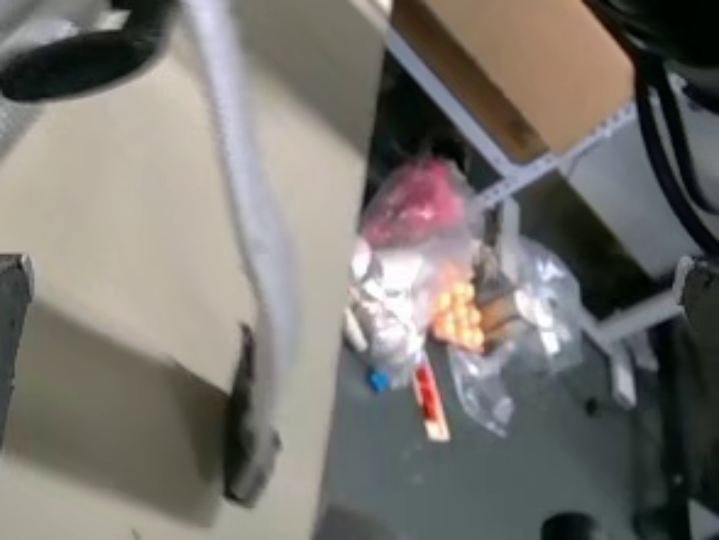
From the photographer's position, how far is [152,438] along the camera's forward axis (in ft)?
0.466

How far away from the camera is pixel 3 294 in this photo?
90 millimetres

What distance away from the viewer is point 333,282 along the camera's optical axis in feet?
0.653

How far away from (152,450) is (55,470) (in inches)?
0.73

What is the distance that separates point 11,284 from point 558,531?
56.3 centimetres

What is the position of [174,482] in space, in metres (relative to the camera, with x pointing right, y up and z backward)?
(-0.027, -0.031, -0.142)

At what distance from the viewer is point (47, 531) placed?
0.395ft

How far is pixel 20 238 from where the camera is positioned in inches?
5.44

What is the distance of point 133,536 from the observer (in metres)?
0.131

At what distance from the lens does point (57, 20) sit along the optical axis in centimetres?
10.2

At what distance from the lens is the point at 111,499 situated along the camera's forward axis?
5.15 inches

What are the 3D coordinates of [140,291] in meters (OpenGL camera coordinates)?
(-0.036, -0.003, -0.154)

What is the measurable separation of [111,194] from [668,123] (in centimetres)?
18.2
